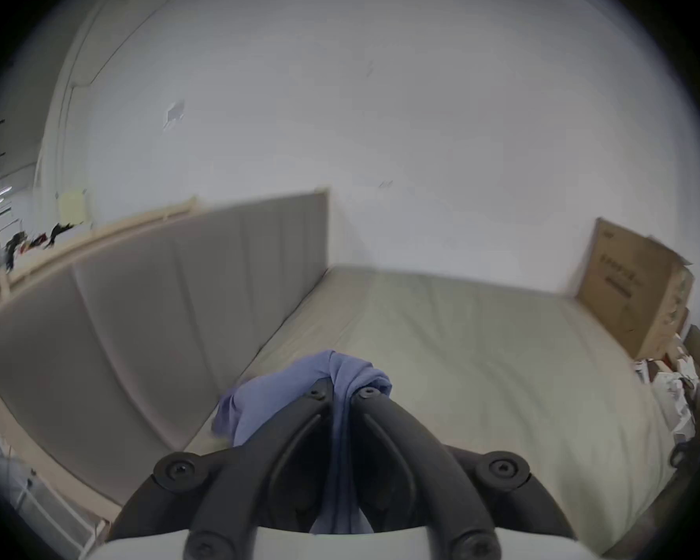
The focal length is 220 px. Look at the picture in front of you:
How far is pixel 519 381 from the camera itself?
426 mm

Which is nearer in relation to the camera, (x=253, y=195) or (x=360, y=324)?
(x=360, y=324)

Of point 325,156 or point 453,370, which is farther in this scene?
point 325,156

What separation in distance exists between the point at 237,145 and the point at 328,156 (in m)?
0.539

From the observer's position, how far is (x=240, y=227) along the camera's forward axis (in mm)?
410

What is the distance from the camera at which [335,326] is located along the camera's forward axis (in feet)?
2.131

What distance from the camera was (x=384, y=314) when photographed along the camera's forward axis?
0.721 meters

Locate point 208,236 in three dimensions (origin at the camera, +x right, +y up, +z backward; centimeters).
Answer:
(-24.0, 7.6, -32.7)

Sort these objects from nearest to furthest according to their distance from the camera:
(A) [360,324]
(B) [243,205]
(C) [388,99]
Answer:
(B) [243,205]
(A) [360,324]
(C) [388,99]

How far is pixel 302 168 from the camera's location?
0.997 metres

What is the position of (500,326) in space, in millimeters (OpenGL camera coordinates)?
(523, -154, -654)

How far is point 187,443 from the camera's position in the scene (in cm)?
26.0

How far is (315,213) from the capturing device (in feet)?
2.689

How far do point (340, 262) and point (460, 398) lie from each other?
2.827 feet

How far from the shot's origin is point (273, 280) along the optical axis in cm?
56.8

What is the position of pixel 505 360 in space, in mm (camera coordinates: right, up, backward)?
(434, -218, -499)

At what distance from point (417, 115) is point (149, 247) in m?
1.066

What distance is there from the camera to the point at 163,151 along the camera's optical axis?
106.7 centimetres

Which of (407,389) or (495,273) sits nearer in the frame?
(407,389)

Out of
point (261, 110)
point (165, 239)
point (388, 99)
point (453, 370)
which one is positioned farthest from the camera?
point (261, 110)

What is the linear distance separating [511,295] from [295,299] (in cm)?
95.8

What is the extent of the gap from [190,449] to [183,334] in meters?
0.219

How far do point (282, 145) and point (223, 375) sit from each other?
1.054 m
